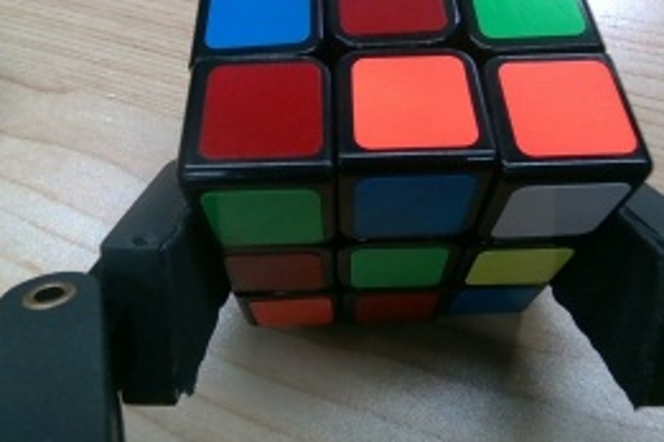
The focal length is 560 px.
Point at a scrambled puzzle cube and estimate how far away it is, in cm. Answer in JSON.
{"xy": [403, 90], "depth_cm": 6.4}
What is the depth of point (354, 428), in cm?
10.1
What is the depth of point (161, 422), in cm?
10.2
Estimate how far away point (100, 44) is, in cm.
15.6
